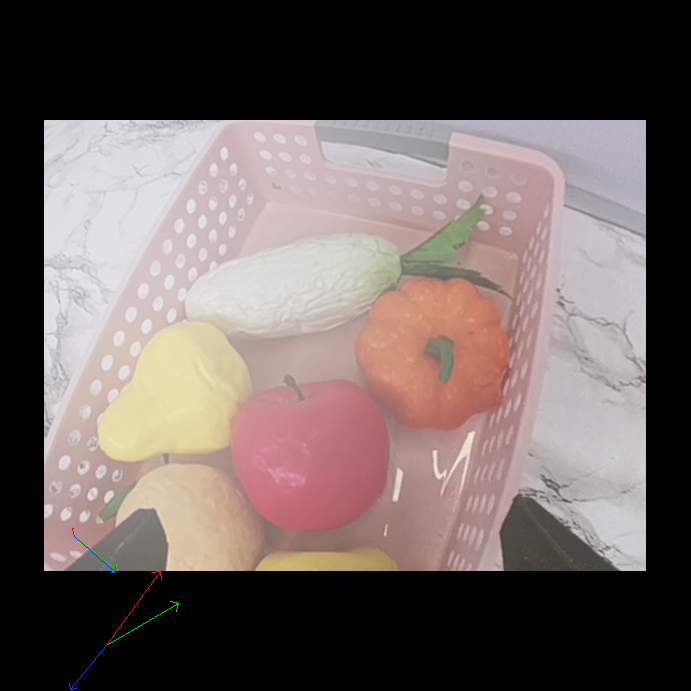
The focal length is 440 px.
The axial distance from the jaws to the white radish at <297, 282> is 157 millimeters.
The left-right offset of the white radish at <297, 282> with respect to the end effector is 17 millimeters left.
